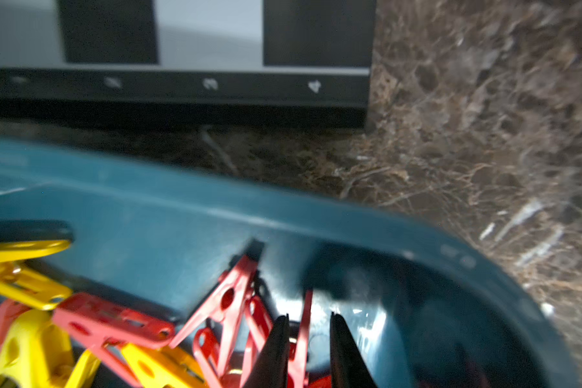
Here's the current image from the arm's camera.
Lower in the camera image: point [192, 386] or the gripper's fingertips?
point [192, 386]
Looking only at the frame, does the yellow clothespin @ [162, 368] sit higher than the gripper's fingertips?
no
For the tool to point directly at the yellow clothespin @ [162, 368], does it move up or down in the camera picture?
down
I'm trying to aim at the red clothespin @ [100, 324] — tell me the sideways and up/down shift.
3.9 inches left and 0.3 inches down
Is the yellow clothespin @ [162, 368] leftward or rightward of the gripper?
left
